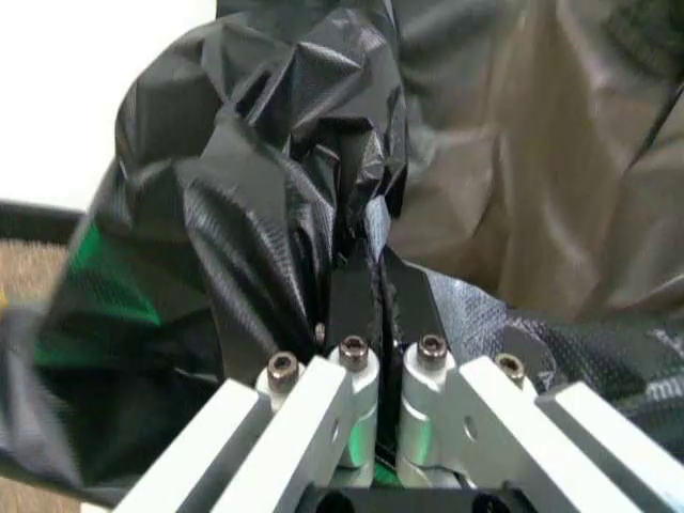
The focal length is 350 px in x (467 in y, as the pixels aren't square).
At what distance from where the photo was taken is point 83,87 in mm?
330

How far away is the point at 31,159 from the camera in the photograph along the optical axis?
35.5 centimetres

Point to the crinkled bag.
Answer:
(266, 181)

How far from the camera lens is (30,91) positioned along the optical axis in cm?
32.2

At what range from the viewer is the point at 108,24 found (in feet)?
1.018

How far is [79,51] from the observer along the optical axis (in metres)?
0.315

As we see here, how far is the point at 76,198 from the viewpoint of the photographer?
385 millimetres

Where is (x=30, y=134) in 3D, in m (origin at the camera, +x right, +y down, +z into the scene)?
(-0.311, -0.095, 0.342)

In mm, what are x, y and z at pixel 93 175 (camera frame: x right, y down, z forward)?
(-274, -70, 378)

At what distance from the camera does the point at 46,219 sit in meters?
0.387

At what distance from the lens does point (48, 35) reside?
0.995 feet
